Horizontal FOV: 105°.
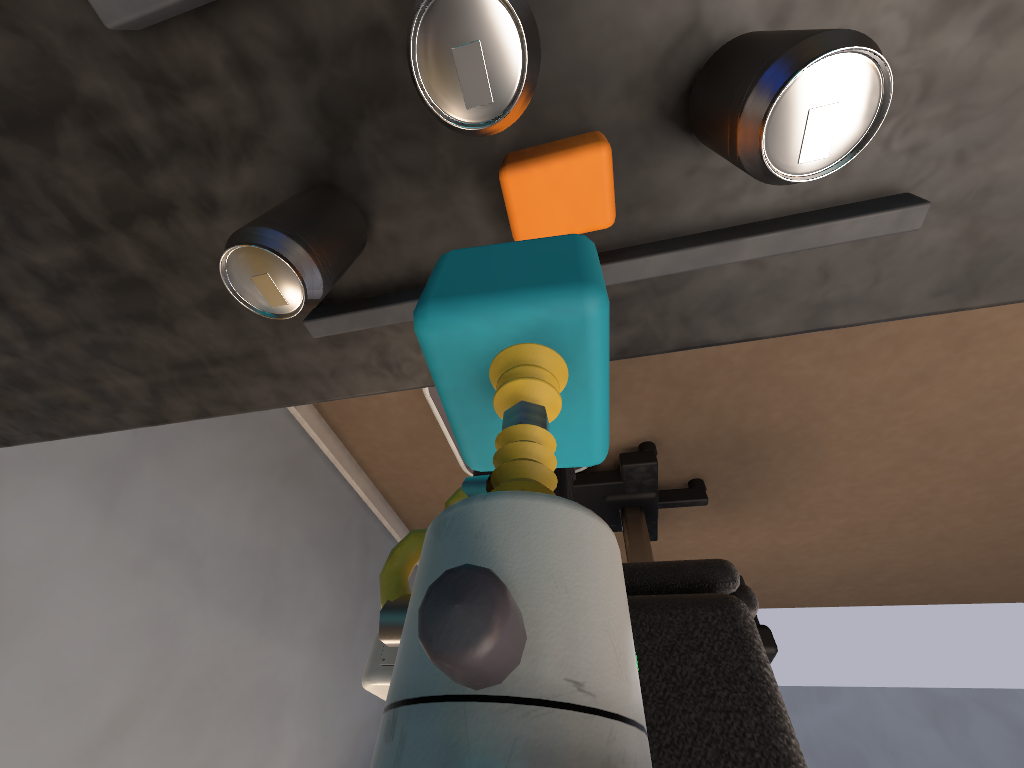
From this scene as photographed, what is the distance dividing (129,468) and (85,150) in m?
0.964

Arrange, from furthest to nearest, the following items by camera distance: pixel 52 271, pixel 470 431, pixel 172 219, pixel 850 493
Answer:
pixel 850 493 > pixel 52 271 > pixel 172 219 > pixel 470 431

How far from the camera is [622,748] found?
49 mm

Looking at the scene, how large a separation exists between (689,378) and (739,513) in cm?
96.1

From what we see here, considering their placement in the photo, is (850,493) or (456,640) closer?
(456,640)

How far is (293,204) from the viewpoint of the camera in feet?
0.954

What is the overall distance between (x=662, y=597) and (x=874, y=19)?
1273 millimetres

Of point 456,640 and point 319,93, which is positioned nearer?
point 456,640

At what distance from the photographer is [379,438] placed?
1720mm

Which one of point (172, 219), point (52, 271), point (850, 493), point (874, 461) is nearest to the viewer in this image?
point (172, 219)

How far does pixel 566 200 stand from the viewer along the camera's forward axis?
0.288 m

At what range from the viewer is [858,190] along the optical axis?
0.317 metres

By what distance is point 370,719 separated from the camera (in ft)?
5.703

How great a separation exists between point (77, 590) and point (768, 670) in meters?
1.605

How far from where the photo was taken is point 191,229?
37.1 centimetres

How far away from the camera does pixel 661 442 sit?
163.0 cm

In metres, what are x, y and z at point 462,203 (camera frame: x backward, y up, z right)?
(-0.342, 0.155, -0.043)

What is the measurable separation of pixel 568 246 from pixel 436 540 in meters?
0.100

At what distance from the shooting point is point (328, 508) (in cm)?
165.8

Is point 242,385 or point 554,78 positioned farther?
point 242,385

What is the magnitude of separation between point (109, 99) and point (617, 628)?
19.01 inches

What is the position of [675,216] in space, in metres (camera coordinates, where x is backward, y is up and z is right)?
(-0.338, 0.142, 0.139)

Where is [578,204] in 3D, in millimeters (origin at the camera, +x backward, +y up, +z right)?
(-289, 131, 48)
